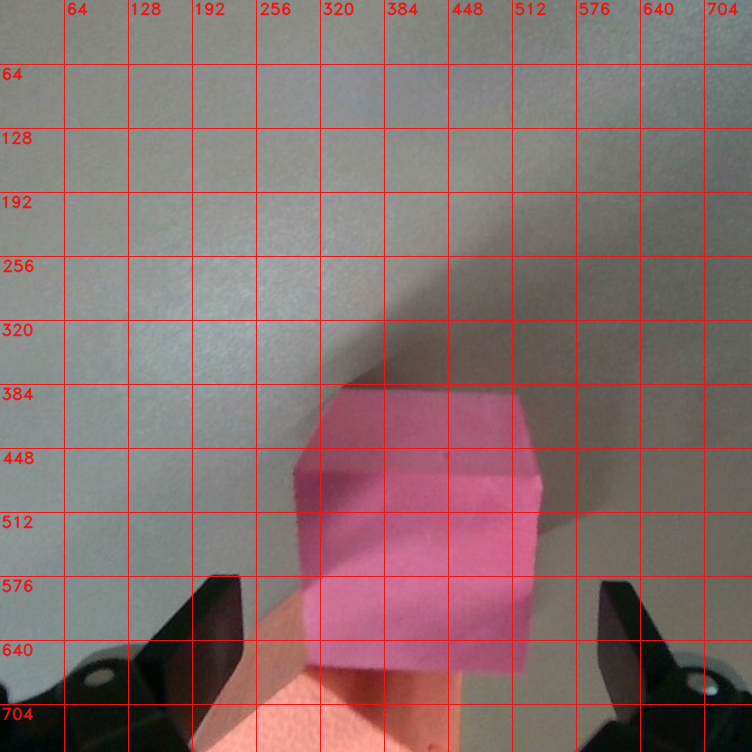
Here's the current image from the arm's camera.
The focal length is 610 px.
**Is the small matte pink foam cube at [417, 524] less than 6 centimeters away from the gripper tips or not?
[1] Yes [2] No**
[1]

